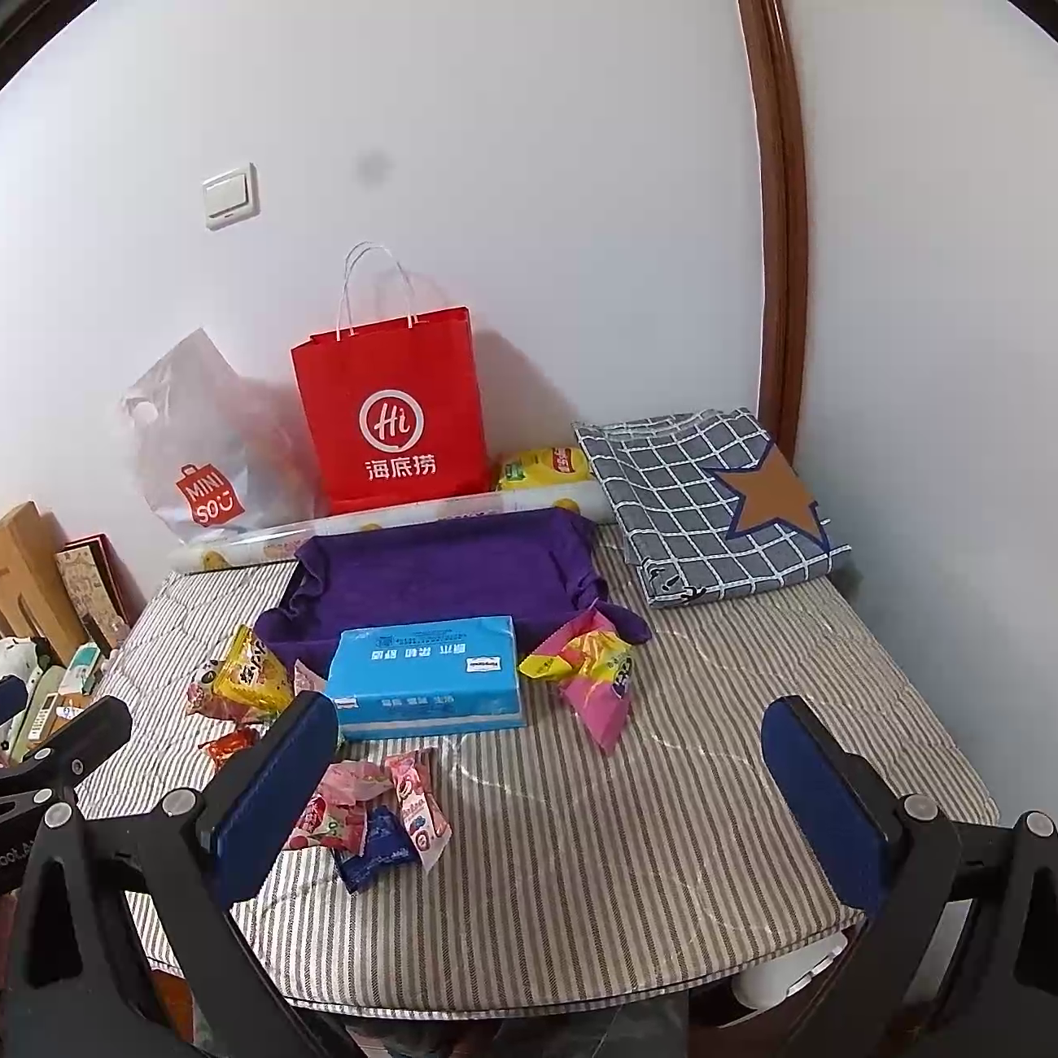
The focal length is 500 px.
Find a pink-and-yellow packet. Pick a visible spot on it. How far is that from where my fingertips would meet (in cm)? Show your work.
Where the fingertips would meet: pixel (553, 691), depth ≈ 12.9 cm
Pink-and-yellow packet: pixel (593, 671), depth ≈ 37.3 cm
Forward = object depth - fingertip depth = 37.3 - 12.9 = 24.4 cm
Right of the fingertips ≈ 3.2 cm
Down from the fingertips ≈ 5.3 cm
Total distance = sqrt(forward^2 + right^2 + down^2) = sqrt(24.4^2 + 3.2^2 + 5.3^2) = 25.2 cm
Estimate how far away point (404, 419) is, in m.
0.60
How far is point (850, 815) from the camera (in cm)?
6.7
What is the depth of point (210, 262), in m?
0.52
